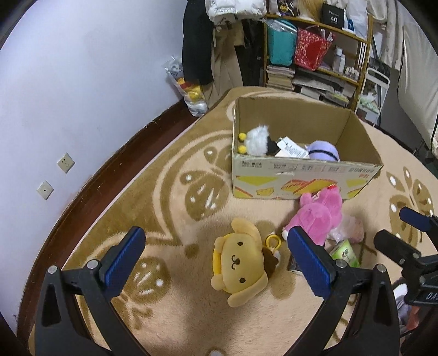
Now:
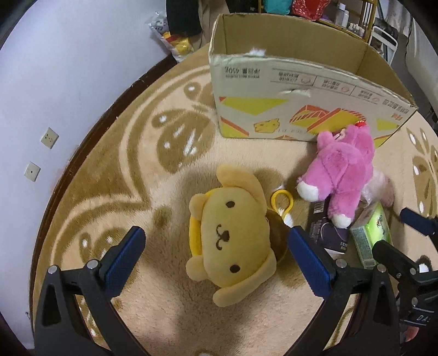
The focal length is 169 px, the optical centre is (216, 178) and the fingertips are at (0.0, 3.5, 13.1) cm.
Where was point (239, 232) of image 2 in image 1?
[245, 259]
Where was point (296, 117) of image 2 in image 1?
[285, 186]
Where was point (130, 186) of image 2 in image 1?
[163, 227]
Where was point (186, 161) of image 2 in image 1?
[207, 212]
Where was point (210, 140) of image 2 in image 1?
[226, 199]
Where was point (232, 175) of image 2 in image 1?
[242, 225]
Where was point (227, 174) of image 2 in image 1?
[239, 225]
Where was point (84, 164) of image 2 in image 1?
[116, 203]
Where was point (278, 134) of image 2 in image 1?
[272, 196]
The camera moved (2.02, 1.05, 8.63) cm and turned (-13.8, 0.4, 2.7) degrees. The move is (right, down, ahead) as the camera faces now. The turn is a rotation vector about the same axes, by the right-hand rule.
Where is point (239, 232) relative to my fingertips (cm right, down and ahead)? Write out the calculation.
Match in image 1: (245, 259)
Lens distortion: too large to triangulate
Estimated depth ≈ 11.1 cm
Right of the camera ≈ 1.5 cm
Down from the camera ≈ 3.7 cm
Offset = (right, down, depth) - fingertips = (1.5, 3.7, 11.1) - (0.0, 3.5, 13.1) = (1.5, 0.2, -2.0) cm
Is that point where the fingertips would close? yes
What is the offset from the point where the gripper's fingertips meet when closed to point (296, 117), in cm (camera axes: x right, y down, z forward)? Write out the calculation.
Match in image 1: (285, 186)
Lens distortion: too large to triangulate
Estimated depth ≈ 14.4 cm
Right of the camera ≈ 7.7 cm
Down from the camera ≈ -6.0 cm
Offset = (right, down, depth) - fingertips = (7.7, -6.0, 14.4) - (0.0, 3.5, 13.1) = (7.7, -9.5, 1.3) cm
Is that point where the fingertips would close? no
